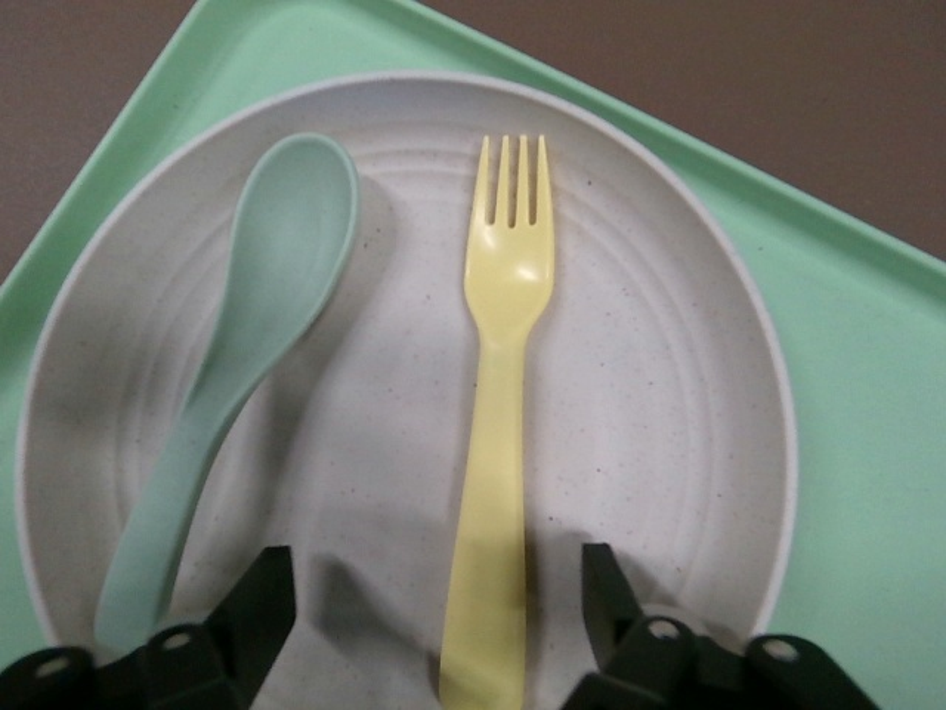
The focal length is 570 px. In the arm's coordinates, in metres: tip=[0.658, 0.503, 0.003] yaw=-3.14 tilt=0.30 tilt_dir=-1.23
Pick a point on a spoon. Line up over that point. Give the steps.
Spoon: pixel (297, 210)
Where the gripper would land: (439, 565)
Error right in the picture ≈ -0.035 m
Error up in the picture ≈ 0.098 m
Picture right, in the arm's axes = (cos(yaw), sin(yaw)) = (cos(-3.14), sin(-3.14)) = (-1.000, -0.002)
Picture up, in the arm's axes = (-sin(yaw), cos(yaw)) = (0.002, -1.000)
Move = error right × picture right + error up × picture up = -0.035 × (-1.000, -0.002) + 0.098 × (0.002, -1.000) = (0.035, -0.098) m
New position = tip + move = (0.658, 0.503) + (0.035, -0.098) = (0.693, 0.405) m
Length of the move = √(0.035² + (-0.098)²) = 0.104 m
Lined up already (within 0.02 m)? 0.104 ≥ 0.02, so no
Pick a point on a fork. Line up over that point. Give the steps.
Fork: pixel (510, 244)
Where the gripper would land: (439, 565)
Error right in the picture ≈ 0.023 m
Error up in the picture ≈ 0.089 m
Picture right, in the arm's axes = (cos(yaw), sin(yaw)) = (cos(-3.14), sin(-3.14)) = (-1.000, -0.002)
Picture up, in the arm's axes = (-sin(yaw), cos(yaw)) = (0.002, -1.000)
Move = error right × picture right + error up × picture up = 0.023 × (-1.000, -0.002) + 0.089 × (0.002, -1.000) = (-0.023, -0.089) m
New position = tip + move = (0.658, 0.503) + (-0.023, -0.089) = (0.635, 0.414) m
Length of the move = √((-0.023)² + (-0.089)²) = 0.092 m
Lined up already (within 0.02 m)? 0.092 ≥ 0.02, so no
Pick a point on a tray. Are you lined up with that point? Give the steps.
Tray: pixel (855, 299)
Where the gripper would land: (439, 565)
Error right in the picture ≈ 0.120 m
Error up in the picture ≈ 0.073 m
Picture right, in the arm's axes = (cos(yaw), sin(yaw)) = (cos(-3.14), sin(-3.14)) = (-1.000, -0.002)
Picture up, in the arm's axes = (-sin(yaw), cos(yaw)) = (0.002, -1.000)
Move = error right × picture right + error up × picture up = 0.120 × (-1.000, -0.002) + 0.073 × (0.002, -1.000) = (-0.120, -0.073) m
New position = tip + move = (0.658, 0.503) + (-0.120, -0.073) = (0.538, 0.430) m
Length of the move = √((-0.120)² + (-0.073)²) = 0.140 m
Lined up (within 0.02 m)? 0.140 ≥ 0.02, so no
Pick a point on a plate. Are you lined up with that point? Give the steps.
Plate: pixel (661, 420)
Where the gripper would land: (439, 565)
Error right in the picture ≈ 0.062 m
Error up in the picture ≈ 0.040 m
Picture right, in the arm's axes = (cos(yaw), sin(yaw)) = (cos(-3.14), sin(-3.14)) = (-1.000, -0.002)
Picture up, in the arm's axes = (-sin(yaw), cos(yaw)) = (0.002, -1.000)
Move = error right × picture right + error up × picture up = 0.062 × (-1.000, -0.002) + 0.040 × (0.002, -1.000) = (-0.062, -0.040) m
New position = tip + move = (0.658, 0.503) + (-0.062, -0.040) = (0.596, 0.463) m
Length of the move = √((-0.062)² + (-0.040)²) = 0.074 m
Lined up (within 0.02 m)? 0.074 ≥ 0.02, so no
